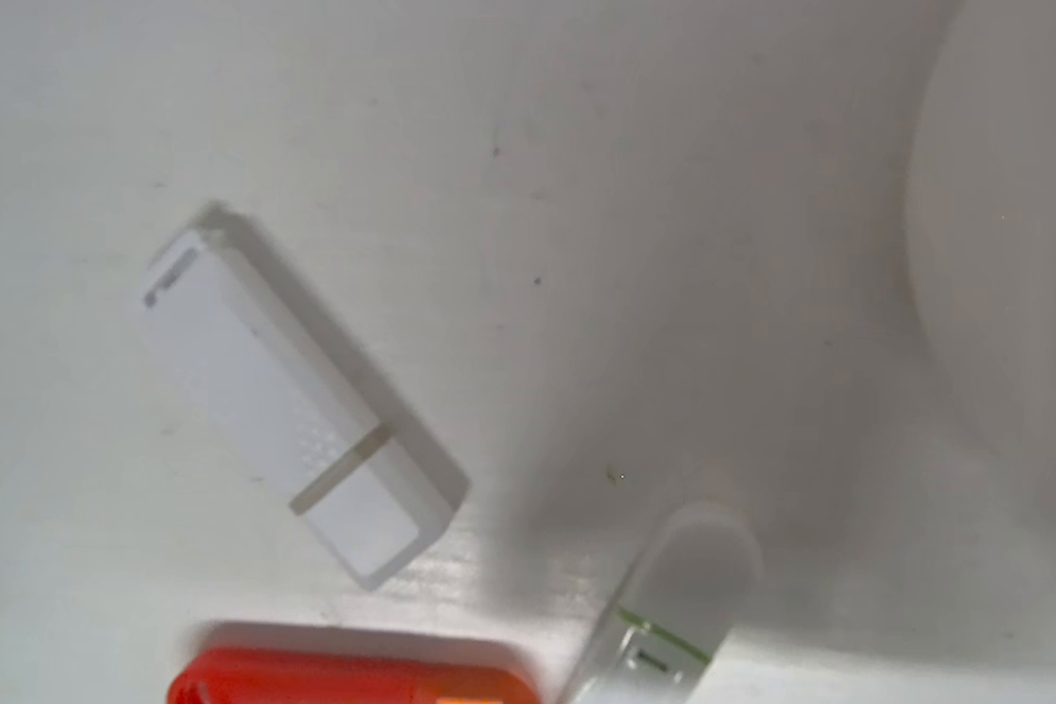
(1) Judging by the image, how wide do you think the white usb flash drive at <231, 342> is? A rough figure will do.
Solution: 20 mm.
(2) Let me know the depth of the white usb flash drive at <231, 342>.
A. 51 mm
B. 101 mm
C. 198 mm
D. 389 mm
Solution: B
